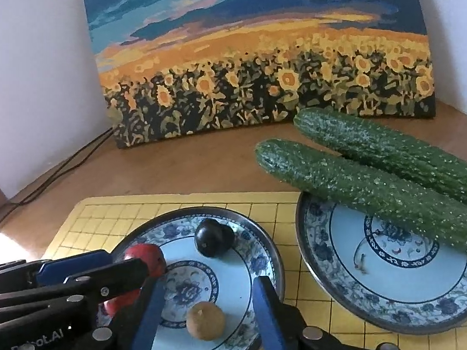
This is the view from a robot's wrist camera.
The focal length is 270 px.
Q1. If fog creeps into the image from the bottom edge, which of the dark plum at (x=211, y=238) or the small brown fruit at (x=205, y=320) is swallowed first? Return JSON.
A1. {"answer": "the small brown fruit"}

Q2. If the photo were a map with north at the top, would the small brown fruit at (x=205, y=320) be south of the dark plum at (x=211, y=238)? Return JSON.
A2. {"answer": "yes"}

